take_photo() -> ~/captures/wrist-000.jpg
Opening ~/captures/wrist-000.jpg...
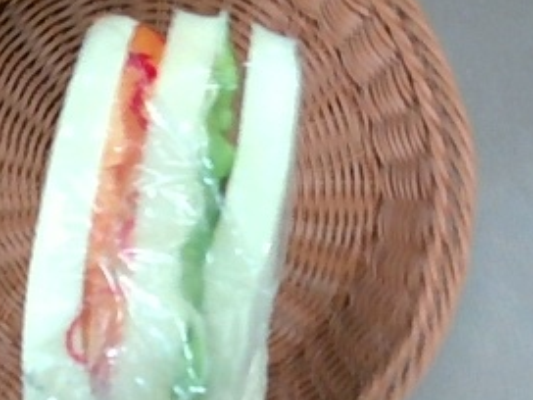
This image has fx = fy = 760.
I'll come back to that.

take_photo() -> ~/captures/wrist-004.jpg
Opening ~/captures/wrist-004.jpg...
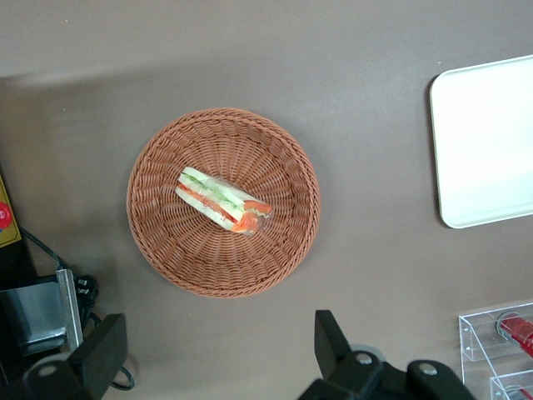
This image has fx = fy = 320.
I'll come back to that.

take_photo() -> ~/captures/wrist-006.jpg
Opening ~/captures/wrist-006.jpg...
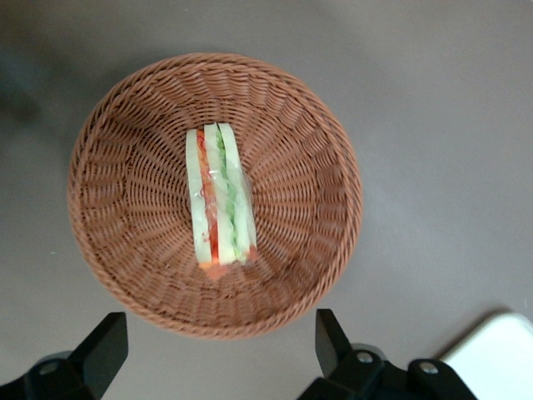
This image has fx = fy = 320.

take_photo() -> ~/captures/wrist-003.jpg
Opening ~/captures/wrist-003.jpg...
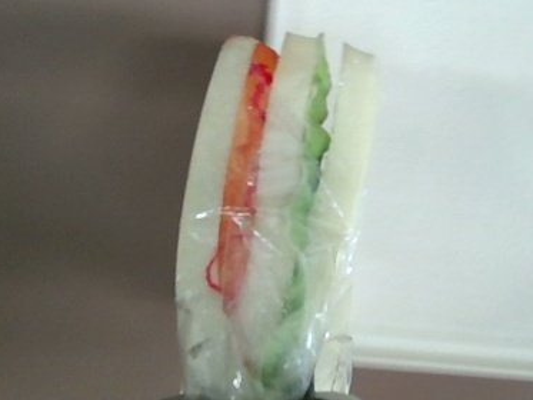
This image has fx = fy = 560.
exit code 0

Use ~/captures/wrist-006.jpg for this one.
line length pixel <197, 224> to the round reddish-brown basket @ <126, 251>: 14 cm
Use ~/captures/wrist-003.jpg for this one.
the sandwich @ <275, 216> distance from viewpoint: 14 cm
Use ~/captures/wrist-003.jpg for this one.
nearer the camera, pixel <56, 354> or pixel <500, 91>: pixel <500, 91>
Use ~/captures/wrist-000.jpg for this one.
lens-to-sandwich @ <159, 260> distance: 14 cm
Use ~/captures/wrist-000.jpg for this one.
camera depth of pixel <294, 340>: 38 cm
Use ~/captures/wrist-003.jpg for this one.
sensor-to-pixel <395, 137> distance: 29 cm
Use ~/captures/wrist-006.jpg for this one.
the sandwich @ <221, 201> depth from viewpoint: 28 cm
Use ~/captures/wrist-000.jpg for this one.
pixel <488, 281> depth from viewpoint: 38 cm
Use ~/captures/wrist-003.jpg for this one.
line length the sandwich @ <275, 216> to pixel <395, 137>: 17 cm
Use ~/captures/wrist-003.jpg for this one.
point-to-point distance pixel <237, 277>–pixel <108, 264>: 21 cm
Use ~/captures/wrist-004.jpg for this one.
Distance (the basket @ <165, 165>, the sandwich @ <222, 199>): 14 cm
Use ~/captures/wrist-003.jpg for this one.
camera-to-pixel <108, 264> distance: 33 cm
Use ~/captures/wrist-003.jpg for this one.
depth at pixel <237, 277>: 14 cm
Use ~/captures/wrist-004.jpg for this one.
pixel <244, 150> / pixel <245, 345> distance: 35 cm
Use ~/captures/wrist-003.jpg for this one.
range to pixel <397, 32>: 27 cm
